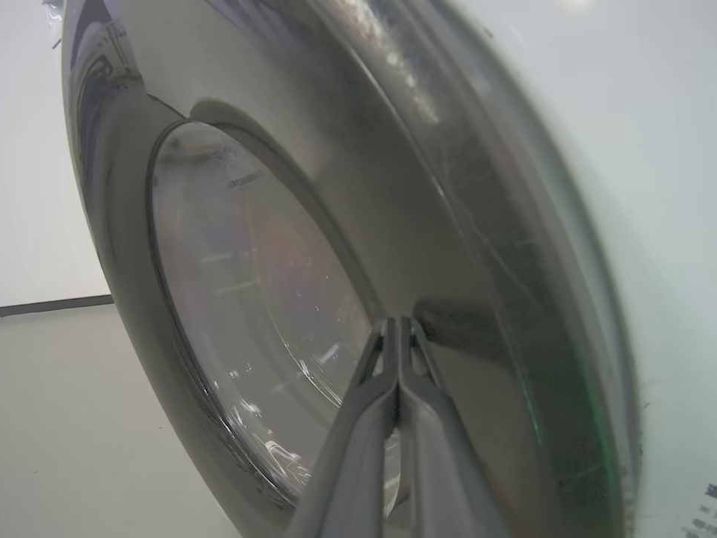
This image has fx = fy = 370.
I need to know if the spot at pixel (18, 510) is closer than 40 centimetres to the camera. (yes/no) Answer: No
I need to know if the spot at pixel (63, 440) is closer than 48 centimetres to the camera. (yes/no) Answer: No
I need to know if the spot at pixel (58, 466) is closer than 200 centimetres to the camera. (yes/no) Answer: Yes
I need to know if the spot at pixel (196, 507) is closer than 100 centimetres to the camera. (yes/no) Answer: Yes
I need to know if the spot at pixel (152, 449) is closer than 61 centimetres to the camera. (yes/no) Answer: No
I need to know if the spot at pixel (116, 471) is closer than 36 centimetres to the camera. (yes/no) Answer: No
